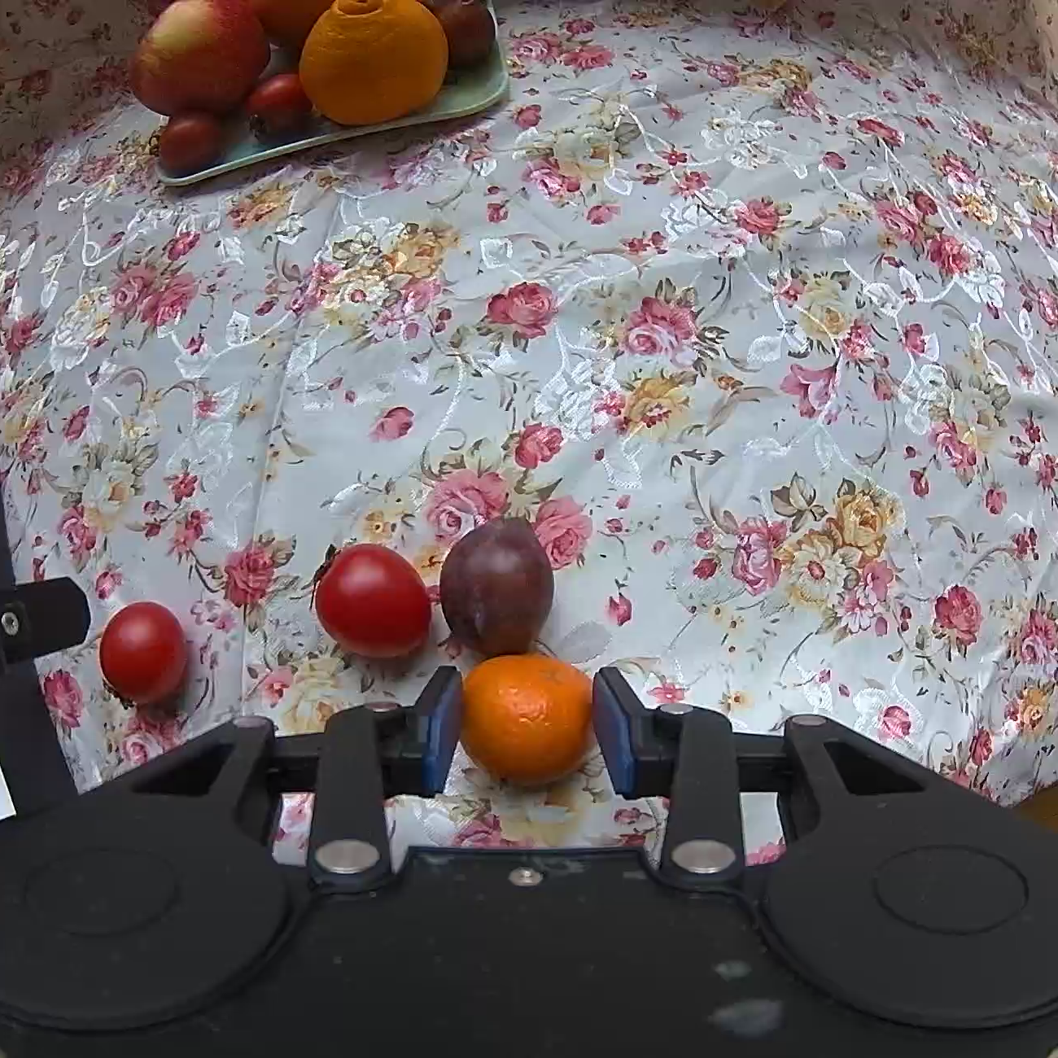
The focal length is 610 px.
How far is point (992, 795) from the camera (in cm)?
18.4
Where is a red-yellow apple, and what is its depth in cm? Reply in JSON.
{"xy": [203, 67], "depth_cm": 19.2}
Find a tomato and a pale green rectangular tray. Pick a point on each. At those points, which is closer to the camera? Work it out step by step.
Tomato: pixel (370, 601), depth: about 17.4 cm
Pale green rectangular tray: pixel (474, 89), depth: about 23.4 cm
Depths: 17.4 < 23.4
Closer to the camera: tomato
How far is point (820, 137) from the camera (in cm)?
23.6
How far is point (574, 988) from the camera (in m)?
0.040
